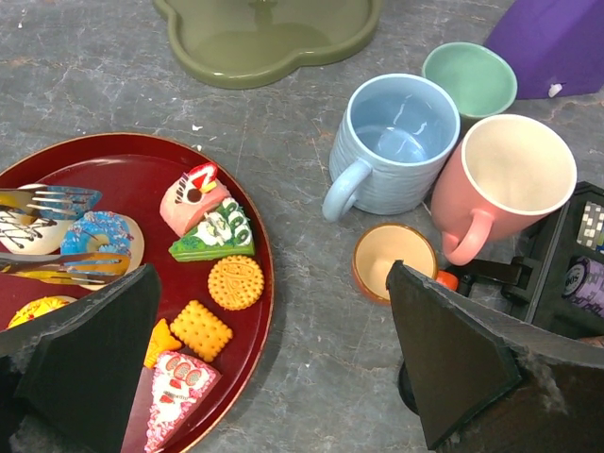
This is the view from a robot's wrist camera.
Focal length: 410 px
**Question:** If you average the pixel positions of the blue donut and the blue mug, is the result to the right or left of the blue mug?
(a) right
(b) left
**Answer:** (b)

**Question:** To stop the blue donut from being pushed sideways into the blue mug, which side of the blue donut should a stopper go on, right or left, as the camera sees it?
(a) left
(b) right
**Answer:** (b)

